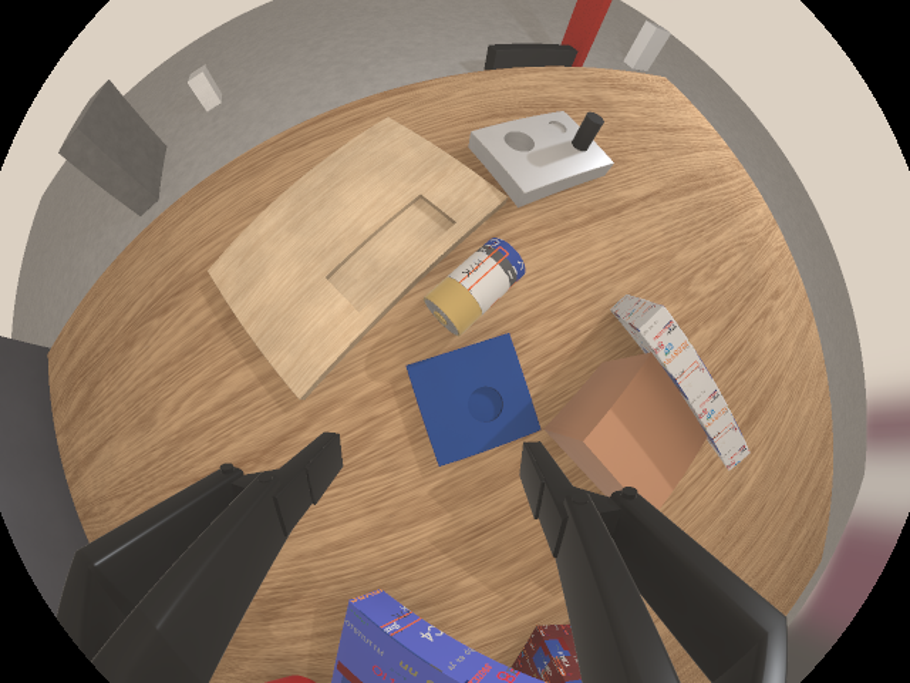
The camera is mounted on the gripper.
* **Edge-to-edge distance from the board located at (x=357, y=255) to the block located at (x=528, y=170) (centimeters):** 0.7 cm
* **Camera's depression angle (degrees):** 80 degrees
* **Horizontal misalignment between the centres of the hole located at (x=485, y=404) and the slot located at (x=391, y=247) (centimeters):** 12.3 cm
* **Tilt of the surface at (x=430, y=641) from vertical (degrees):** 0 degrees
